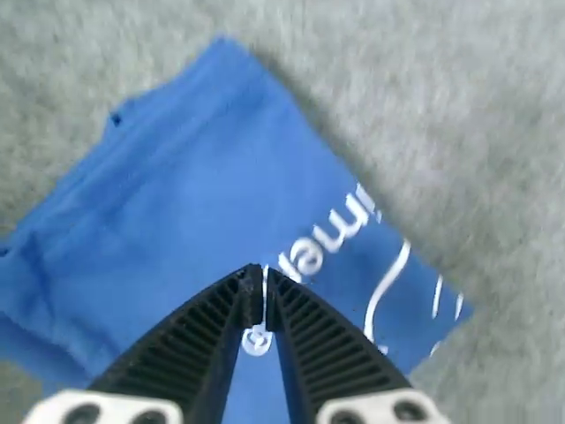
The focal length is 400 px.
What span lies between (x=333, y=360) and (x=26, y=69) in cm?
16.8

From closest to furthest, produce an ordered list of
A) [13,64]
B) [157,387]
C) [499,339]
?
[157,387] → [13,64] → [499,339]

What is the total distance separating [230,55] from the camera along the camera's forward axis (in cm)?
16.1

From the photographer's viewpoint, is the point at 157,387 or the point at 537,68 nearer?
the point at 157,387

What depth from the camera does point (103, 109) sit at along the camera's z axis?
169 mm

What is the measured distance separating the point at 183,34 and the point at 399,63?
93mm

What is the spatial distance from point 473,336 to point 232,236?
5.14 inches

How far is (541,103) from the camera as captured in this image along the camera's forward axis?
18.2 cm

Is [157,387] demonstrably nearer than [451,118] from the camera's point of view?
Yes

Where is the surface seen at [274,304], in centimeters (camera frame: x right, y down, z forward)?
(-0.5, 2.7, 11.8)

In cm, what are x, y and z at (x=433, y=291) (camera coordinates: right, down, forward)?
(6.3, 3.5, 17.8)

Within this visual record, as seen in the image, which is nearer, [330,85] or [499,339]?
[330,85]

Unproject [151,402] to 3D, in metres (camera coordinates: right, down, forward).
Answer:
(-0.025, 0.034, 0.072)

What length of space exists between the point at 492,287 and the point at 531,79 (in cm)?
9.8

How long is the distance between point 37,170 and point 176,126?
0.064 metres

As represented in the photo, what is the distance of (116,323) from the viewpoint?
170 millimetres

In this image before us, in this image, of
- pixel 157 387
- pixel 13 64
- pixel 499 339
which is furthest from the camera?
pixel 499 339

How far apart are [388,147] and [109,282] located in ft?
0.443

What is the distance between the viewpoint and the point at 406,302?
0.179 metres

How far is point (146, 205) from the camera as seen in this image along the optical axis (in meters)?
0.172

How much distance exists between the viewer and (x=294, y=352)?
9.3 centimetres

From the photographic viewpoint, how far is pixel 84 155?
0.565 ft

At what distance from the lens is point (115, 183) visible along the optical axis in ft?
0.548
